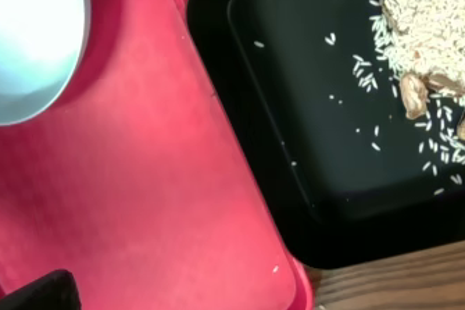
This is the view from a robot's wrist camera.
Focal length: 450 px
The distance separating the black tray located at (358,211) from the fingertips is 21.1 cm.
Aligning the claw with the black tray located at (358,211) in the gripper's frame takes 4.2 cm right and 10.4 cm down.
